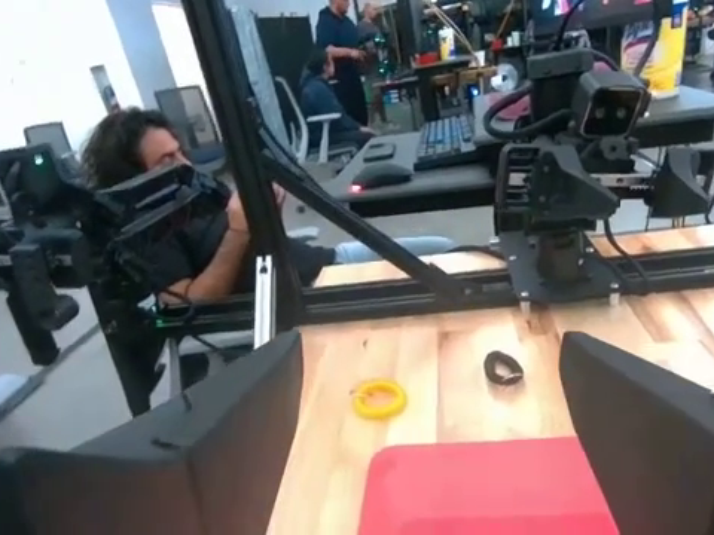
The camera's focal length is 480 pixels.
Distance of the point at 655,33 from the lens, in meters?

0.779 m

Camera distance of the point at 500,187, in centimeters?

40.5 cm

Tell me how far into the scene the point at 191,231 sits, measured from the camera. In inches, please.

51.1 in

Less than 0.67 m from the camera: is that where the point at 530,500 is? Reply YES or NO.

YES

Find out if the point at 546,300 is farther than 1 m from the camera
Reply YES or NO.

NO

